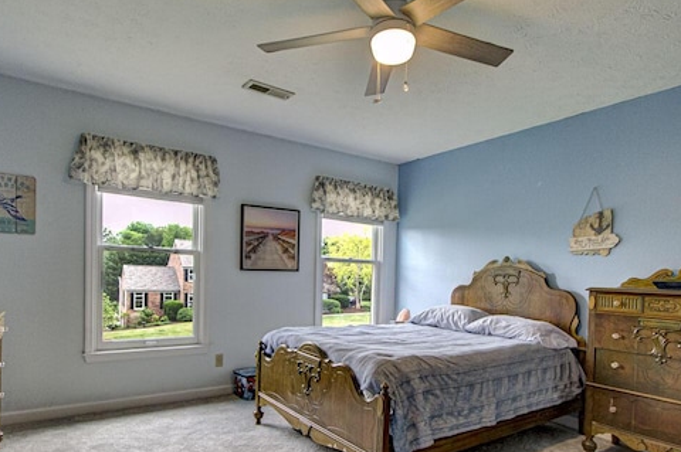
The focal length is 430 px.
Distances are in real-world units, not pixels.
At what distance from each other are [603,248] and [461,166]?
66.7 inches

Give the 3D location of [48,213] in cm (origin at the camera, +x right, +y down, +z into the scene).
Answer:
(-224, -9, 335)

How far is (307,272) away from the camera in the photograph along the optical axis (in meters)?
4.63

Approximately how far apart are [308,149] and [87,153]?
6.84ft

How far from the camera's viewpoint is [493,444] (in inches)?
118

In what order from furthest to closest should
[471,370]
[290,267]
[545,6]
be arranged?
[290,267] > [471,370] > [545,6]

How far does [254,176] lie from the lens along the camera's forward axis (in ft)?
14.2

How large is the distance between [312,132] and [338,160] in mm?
688

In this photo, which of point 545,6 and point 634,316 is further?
point 634,316

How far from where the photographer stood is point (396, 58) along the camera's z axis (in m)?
2.13

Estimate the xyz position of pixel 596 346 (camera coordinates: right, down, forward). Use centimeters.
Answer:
(179, 84, 297)

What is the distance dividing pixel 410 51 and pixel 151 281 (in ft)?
9.56

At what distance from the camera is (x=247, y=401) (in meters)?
3.79

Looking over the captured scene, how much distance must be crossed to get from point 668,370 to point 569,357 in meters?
0.68

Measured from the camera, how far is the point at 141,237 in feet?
12.3

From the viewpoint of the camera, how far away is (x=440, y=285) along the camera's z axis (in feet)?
15.6

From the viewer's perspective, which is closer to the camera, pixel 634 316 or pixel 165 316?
pixel 634 316

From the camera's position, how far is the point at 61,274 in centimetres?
336

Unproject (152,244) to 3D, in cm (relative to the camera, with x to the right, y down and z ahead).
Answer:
(-165, 17, 381)

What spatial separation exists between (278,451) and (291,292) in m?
1.91

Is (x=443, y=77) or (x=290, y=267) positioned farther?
(x=290, y=267)

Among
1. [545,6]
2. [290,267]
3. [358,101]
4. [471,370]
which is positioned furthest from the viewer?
[290,267]

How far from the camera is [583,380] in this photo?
3231mm
